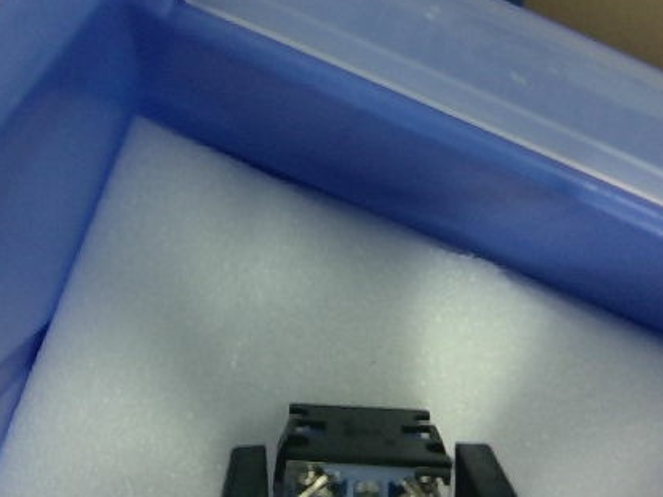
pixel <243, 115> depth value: 14.8 cm.
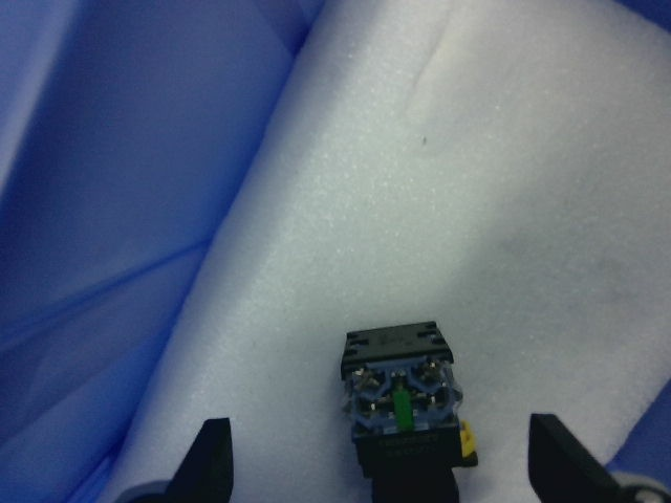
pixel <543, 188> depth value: 16.5 cm.
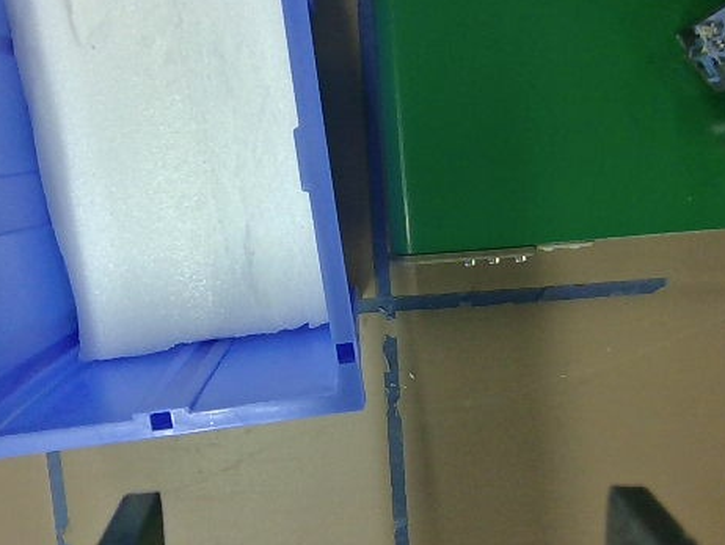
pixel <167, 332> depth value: 45.7 cm.
